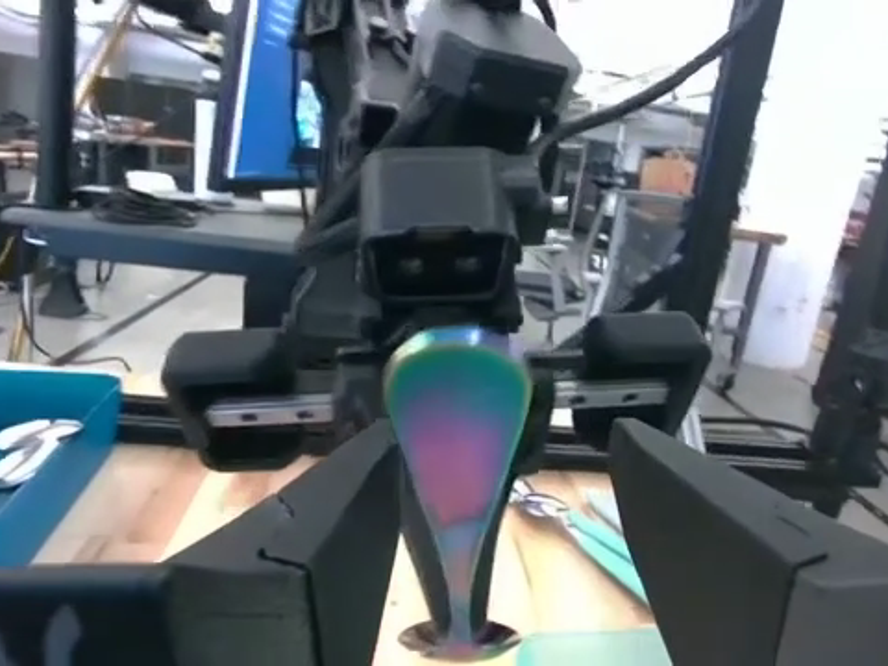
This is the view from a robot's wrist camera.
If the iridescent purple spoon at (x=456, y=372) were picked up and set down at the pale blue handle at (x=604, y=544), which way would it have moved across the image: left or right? right
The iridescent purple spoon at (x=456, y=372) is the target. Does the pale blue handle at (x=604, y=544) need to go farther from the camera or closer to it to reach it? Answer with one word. closer
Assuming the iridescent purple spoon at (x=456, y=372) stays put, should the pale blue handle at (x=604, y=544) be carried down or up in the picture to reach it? up
